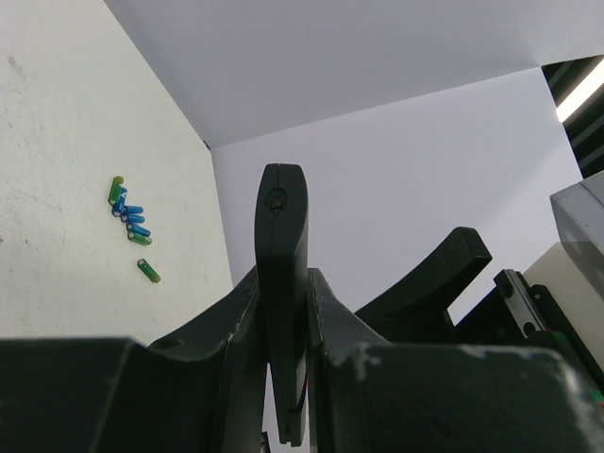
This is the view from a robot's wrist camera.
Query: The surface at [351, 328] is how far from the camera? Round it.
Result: The distance between the lens and the surface at [351, 328] is 8 cm.
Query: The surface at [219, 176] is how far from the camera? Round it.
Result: The distance between the lens and the surface at [219, 176] is 101 cm.
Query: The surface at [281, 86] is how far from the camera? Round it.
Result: The distance between the lens and the surface at [281, 86] is 84 cm.
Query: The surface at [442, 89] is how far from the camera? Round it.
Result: The distance between the lens and the surface at [442, 89] is 99 cm.
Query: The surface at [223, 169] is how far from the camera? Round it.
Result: The distance between the lens and the surface at [223, 169] is 101 cm.
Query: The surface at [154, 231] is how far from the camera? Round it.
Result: The distance between the lens and the surface at [154, 231] is 53 cm.
